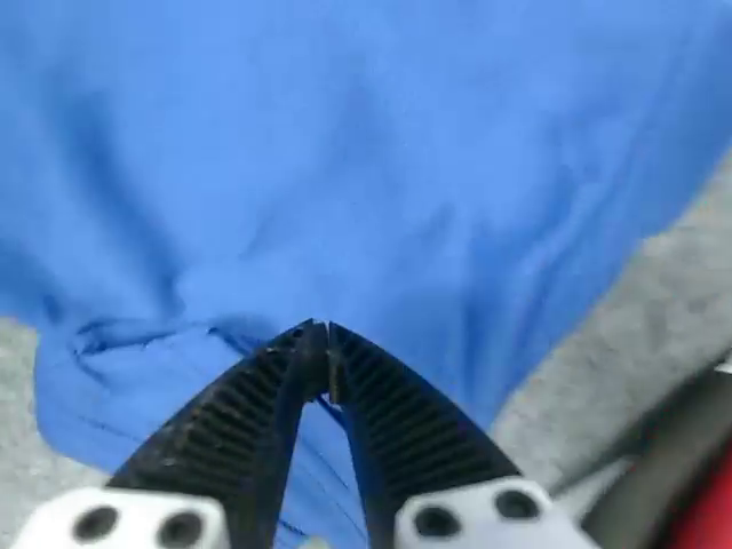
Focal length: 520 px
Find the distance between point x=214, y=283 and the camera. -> About 6.3 in
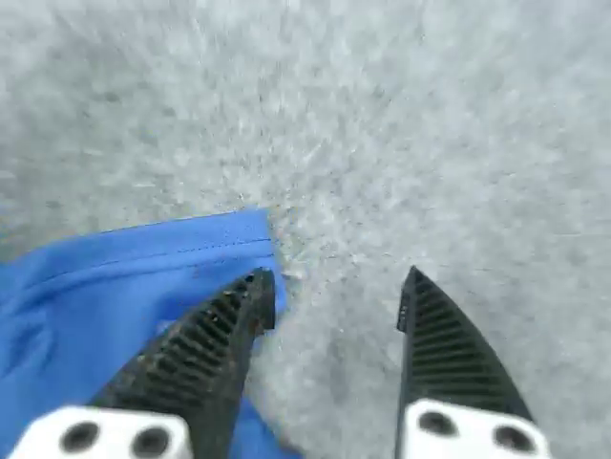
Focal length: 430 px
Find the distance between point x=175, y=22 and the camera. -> About 6.7 in
